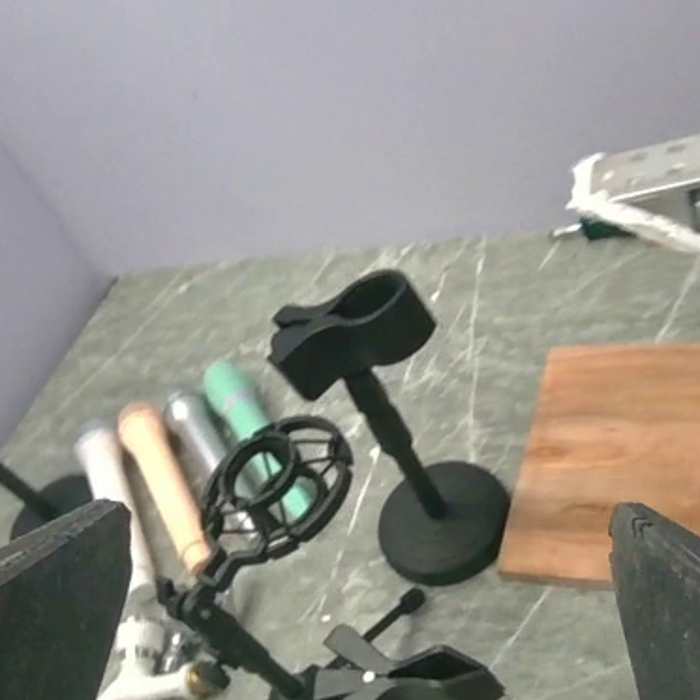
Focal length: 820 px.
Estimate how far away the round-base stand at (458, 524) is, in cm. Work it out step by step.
Actual size ≈ 10.2 cm
Edges: (380, 524), (505, 524)
Size in pixels = 505 - 380 = 125 px
Depth = focal length × actual size / size in pixels = 820 × 10.2 / 125 = 66.9 cm
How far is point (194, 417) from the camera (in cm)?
80.2
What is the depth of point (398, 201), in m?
0.878
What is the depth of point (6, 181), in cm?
102.1
